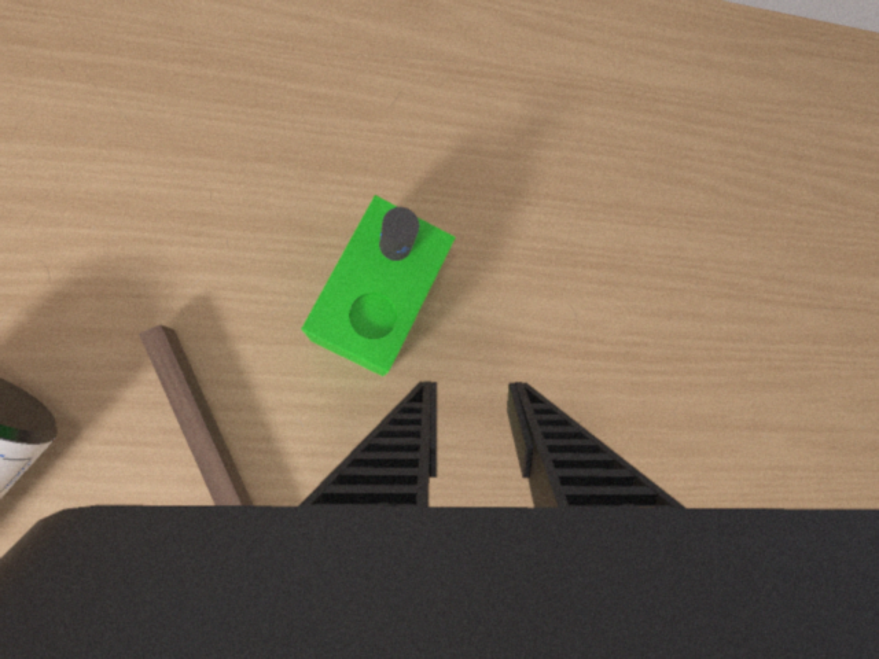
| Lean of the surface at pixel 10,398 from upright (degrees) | 0° |
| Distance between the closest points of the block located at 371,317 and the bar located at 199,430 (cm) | 7 centimetres |
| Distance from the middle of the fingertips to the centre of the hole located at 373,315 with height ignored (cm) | 5 centimetres |
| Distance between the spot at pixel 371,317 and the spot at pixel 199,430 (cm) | 11 centimetres |
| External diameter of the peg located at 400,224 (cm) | 2 centimetres |
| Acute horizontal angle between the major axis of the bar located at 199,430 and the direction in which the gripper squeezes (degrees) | 63° |
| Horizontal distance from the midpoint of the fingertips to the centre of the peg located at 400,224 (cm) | 8 centimetres |
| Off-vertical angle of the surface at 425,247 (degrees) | 90° |
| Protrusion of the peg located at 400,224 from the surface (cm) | 3 centimetres |
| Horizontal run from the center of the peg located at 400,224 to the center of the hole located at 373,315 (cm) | 4 centimetres |
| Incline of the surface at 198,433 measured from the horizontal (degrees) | 1° |
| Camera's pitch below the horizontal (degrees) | 77° |
